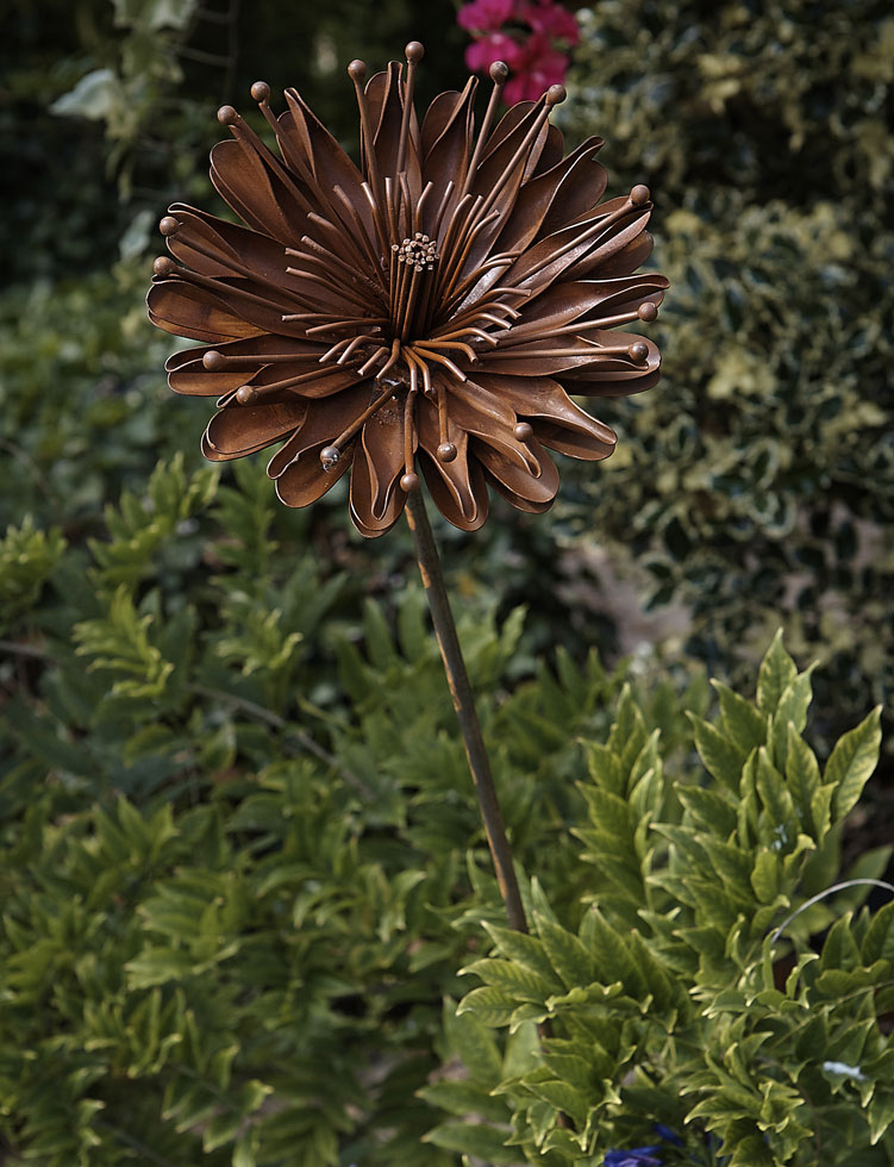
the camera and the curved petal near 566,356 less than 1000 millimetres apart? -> Yes.
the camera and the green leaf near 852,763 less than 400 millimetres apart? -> No.
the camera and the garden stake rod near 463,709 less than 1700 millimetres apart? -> Yes.
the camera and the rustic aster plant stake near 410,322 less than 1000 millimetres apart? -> Yes.
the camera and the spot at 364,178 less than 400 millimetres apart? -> No.
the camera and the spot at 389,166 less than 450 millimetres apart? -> No.
